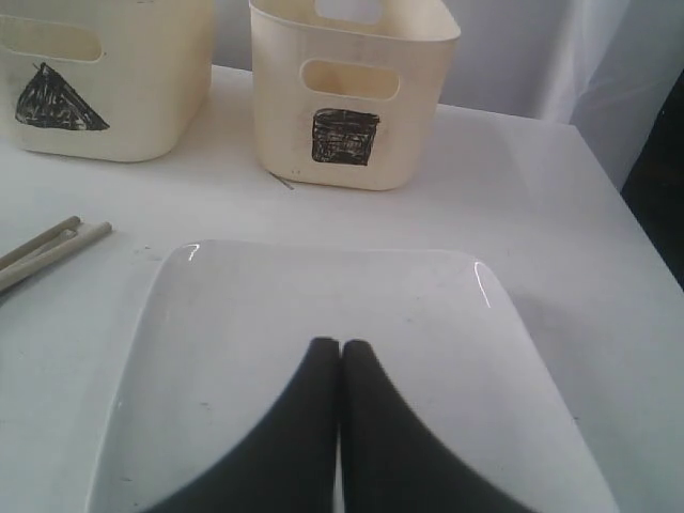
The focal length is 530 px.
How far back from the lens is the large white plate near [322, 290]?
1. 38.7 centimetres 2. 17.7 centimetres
1

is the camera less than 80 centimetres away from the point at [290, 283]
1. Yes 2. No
1

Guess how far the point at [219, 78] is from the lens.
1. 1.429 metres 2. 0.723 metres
2

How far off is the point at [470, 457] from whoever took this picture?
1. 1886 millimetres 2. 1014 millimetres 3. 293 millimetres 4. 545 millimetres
3

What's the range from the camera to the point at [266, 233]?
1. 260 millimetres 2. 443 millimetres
2

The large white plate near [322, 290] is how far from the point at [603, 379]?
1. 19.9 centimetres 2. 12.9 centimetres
1

